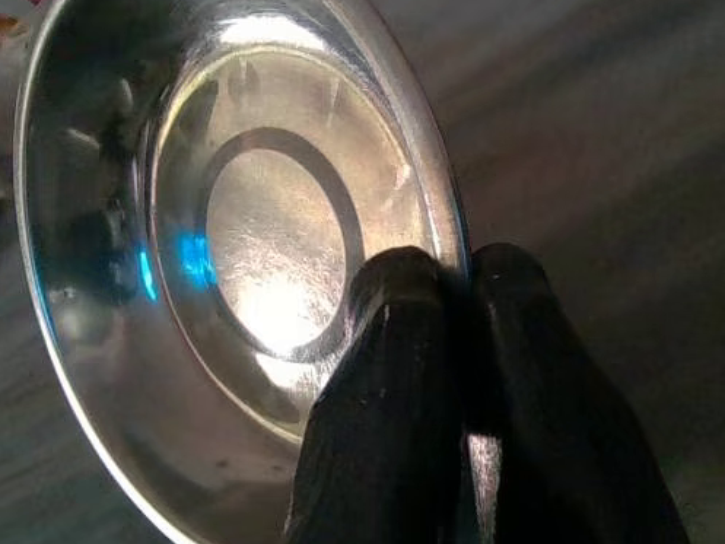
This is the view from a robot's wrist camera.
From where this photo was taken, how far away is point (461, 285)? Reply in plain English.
In this image, the depth of point (461, 285) is roughly 8.5 cm.
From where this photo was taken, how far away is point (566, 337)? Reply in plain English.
In this image, the depth of point (566, 337) is roughly 6.9 cm.
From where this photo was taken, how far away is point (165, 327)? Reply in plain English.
In this image, the depth of point (165, 327) is roughly 18.0 cm.
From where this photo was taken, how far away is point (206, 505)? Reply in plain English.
In this image, the depth of point (206, 505) is roughly 15.1 cm.
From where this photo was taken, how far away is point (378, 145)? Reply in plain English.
In this image, the depth of point (378, 145) is roughly 12.4 cm.
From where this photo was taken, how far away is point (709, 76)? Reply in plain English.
In this image, the depth of point (709, 76) is roughly 13.3 cm.
